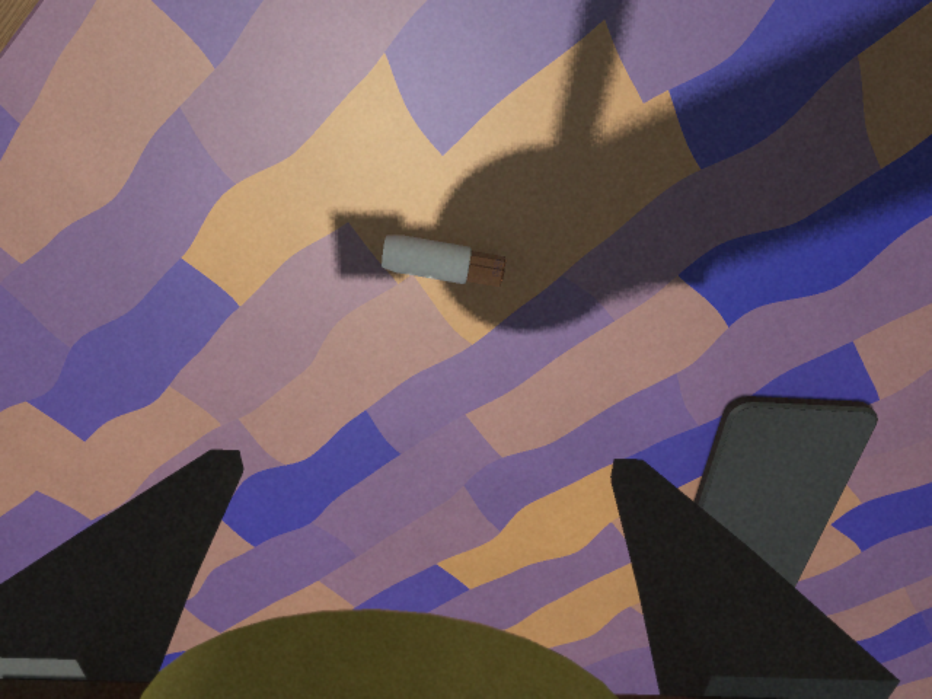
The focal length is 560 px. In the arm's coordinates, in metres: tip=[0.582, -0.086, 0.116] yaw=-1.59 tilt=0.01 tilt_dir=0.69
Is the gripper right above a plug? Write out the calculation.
Plug: at (441, 261)
Where the gripper would land: (449, 280)
Gap right in the picture ≈ -0.002 m
Gap up in the picture ≈ 0.009 m
Picture right, in the arm's axes = (cos(yaw), sin(yaw)) = (cos(-1.59), sin(-1.59)) = (-0.019, -1.000)
Picture up, in the arm's axes = (-sin(yaw), cos(yaw)) = (1.000, -0.019)
Move = gap right × picture right + gap up × picture up = -0.002 × (-0.019, -1.000) + 0.009 × (1.000, -0.019) = (0.009, 0.002) m
Target = tip + move = (0.582, -0.086) + (0.009, 0.002) = (0.591, -0.084) m
Length of the move = √(0.009² + 0.002²) = 0.009 m
Lined up (within 0.02 m)? 0.009 < 0.02, so yes
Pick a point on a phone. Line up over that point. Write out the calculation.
Phone: at (782, 472)
Where the gripper would land: (449, 280)
Gap right in the picture ≈ 0.172 m
Gap up in the picture ≈ -0.103 m
Picture right, in the arm's axes = (cos(yaw), sin(yaw)) = (cos(-1.59), sin(-1.59)) = (-0.019, -1.000)
Picture up, in the arm's axes = (-sin(yaw), cos(yaw)) = (1.000, -0.019)
Move = gap right × picture right + gap up × picture up = 0.172 × (-0.019, -1.000) + (-0.103) × (1.000, -0.019) = (-0.106, -0.170) m
Target = tip + move = (0.582, -0.086) + (-0.106, -0.170) = (0.476, -0.256) m
Length of the move = √((-0.106)² + (-0.170)²) = 0.200 m
Lined up already (within 0.02 m)? 0.200 ≥ 0.02, so no
